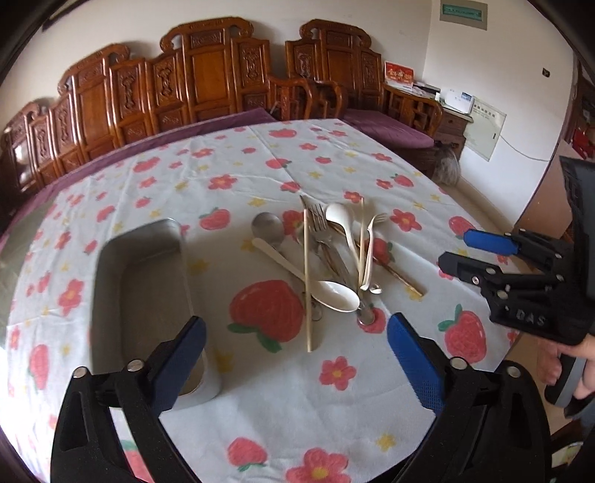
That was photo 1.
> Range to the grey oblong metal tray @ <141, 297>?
0.233 m.
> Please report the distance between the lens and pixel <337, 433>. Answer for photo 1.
0.156 m.
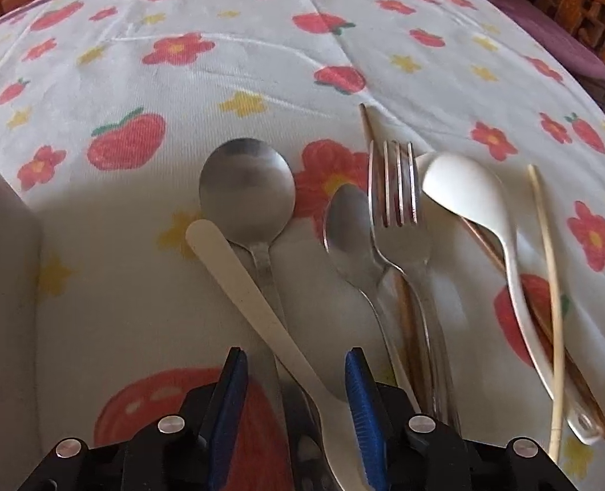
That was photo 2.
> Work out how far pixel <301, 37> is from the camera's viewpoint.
0.248 m.
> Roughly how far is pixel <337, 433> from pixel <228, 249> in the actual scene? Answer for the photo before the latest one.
0.250 m.
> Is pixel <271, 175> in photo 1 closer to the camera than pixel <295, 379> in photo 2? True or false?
False.
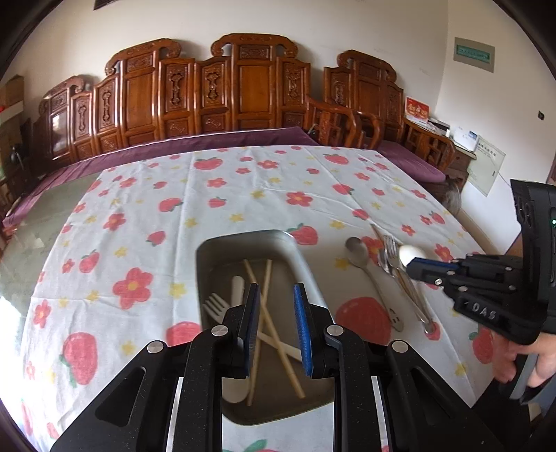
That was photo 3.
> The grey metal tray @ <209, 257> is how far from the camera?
0.262 m.
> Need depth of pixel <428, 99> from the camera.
1.272 m.
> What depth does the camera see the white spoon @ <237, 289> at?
0.252 m.
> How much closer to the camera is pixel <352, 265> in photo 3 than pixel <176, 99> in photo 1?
0.584 m.
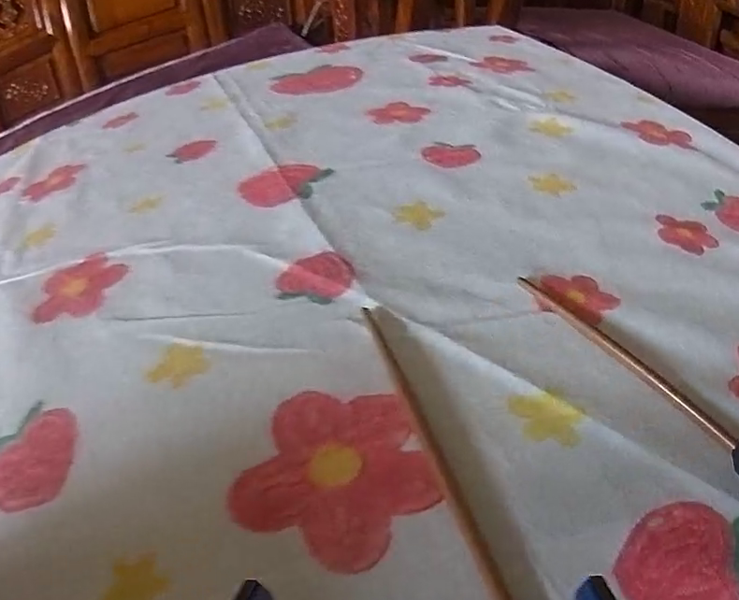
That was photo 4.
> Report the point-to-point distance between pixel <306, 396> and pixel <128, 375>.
0.079 m.
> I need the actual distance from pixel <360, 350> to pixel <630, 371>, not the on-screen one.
0.103 m.
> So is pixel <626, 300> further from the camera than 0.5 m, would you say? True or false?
False.
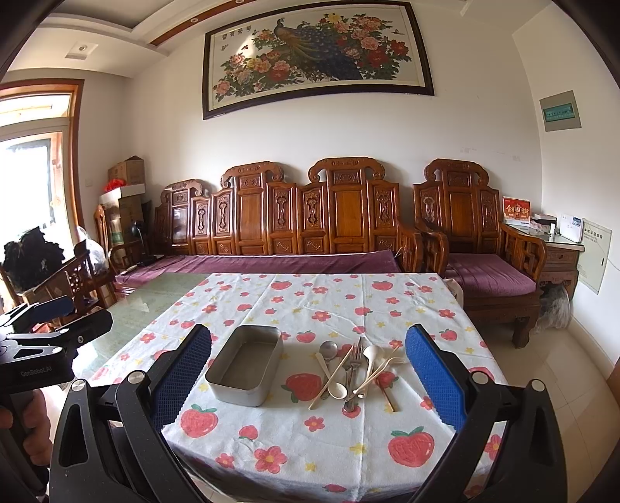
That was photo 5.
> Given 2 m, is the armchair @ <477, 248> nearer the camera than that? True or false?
True.
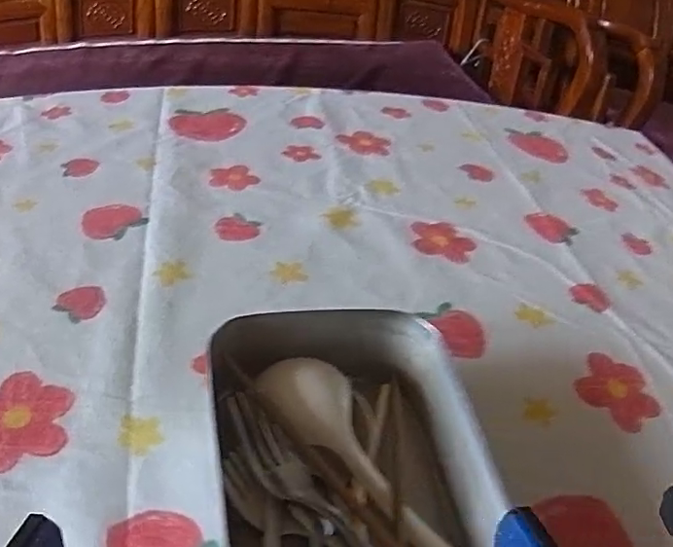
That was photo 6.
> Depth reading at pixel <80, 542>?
0.244 m.
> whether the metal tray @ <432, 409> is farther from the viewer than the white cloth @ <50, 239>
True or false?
False.
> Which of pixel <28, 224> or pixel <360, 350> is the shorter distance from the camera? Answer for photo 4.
Pixel <360, 350>.
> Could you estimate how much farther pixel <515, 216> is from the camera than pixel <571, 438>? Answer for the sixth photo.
0.199 m.
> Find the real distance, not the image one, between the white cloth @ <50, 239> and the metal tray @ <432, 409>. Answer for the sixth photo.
0.306 m.
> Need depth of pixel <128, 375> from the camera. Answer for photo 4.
0.221 m.
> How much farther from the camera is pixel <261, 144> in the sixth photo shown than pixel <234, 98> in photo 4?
0.113 m.
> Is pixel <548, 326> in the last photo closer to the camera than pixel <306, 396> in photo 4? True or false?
False.
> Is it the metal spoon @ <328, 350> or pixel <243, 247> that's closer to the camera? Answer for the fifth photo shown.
The metal spoon @ <328, 350>.
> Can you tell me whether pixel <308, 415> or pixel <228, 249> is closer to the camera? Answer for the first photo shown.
Pixel <308, 415>.
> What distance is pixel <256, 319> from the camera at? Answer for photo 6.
0.305 m.
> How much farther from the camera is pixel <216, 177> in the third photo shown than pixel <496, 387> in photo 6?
0.109 m.
